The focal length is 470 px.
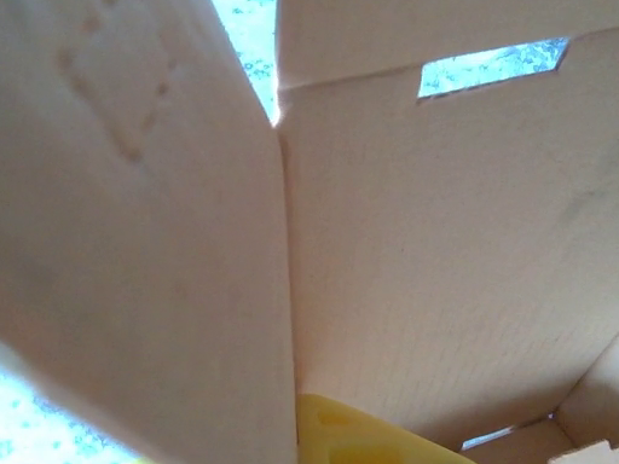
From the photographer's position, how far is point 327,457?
68mm

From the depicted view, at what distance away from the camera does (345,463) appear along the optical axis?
2.76 inches

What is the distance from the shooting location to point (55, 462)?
0.626 meters

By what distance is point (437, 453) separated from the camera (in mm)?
68

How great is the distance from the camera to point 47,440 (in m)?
0.636

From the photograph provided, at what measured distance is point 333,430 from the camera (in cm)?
7.6

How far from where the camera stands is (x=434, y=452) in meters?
0.069
